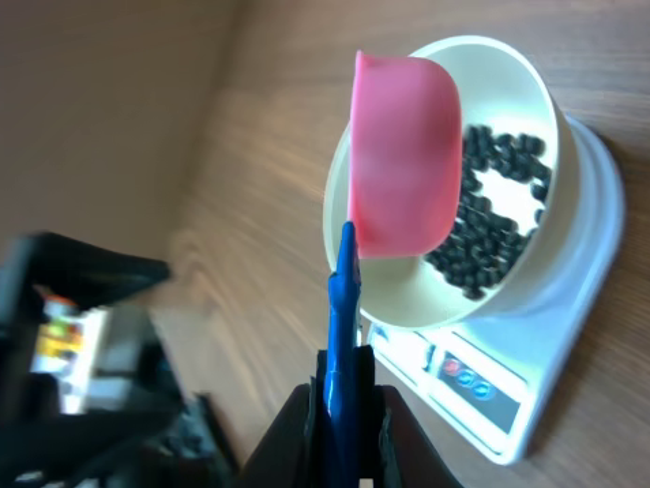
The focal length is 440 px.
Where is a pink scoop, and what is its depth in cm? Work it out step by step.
Location: (405, 113)
Opposite edges: (351, 154), (461, 157)
Size in the image = √((461 − 351)² + (157 − 154)²) = 110 px
Real size ≈ 3.5 cm
Depth = focal length × real size / size in the image = 440 × 3.5 / 110 = 14.0 cm
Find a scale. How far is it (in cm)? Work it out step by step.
Location: (481, 366)
Opposite edges: (432, 408), (623, 206)
Size in the image = √((623 − 432)² + (408 − 206)²) = 278 px
Real size ≈ 18.5 cm
Depth = focal length × real size / size in the image = 440 × 18.5 / 278 = 29.3 cm
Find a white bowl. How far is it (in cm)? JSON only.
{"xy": [409, 300], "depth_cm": 29.1}
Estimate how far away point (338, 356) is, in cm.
8.5
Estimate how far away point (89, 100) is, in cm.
79.6
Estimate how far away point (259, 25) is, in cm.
75.8
